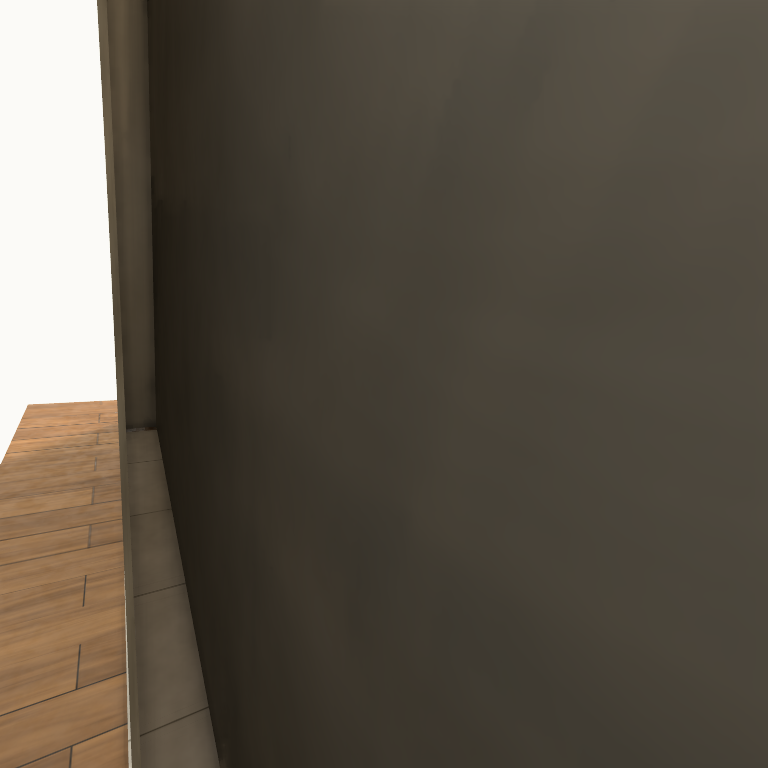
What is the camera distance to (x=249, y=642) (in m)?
0.56

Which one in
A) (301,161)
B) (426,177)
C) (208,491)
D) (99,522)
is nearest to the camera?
(426,177)

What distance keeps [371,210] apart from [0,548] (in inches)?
63.67

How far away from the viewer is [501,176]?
0.16 meters

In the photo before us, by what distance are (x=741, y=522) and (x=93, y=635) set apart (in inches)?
53.50

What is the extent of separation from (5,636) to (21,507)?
56.3cm

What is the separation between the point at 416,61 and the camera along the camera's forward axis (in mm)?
207

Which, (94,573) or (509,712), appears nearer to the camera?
(509,712)

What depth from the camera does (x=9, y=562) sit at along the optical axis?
1191 millimetres

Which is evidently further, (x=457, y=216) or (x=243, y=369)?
(x=243, y=369)

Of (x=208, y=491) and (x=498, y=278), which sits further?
(x=208, y=491)

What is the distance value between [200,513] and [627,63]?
982 millimetres

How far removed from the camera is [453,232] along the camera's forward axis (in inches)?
7.43

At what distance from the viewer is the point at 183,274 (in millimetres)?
984

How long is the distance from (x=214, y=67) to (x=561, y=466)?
741 millimetres

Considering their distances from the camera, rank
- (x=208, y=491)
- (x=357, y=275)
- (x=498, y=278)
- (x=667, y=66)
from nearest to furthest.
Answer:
(x=667, y=66) < (x=498, y=278) < (x=357, y=275) < (x=208, y=491)

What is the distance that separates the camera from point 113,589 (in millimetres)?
1157

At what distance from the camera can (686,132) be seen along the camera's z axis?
0.11 metres

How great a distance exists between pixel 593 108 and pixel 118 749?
1210 mm

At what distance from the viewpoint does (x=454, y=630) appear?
0.652ft

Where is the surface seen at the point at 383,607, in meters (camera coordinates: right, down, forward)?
(0.000, 0.137, 0.254)

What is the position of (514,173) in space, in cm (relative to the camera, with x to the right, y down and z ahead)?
(5.0, -8.1, 15.9)

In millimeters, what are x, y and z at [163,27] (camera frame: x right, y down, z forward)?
(-608, -982, 1140)
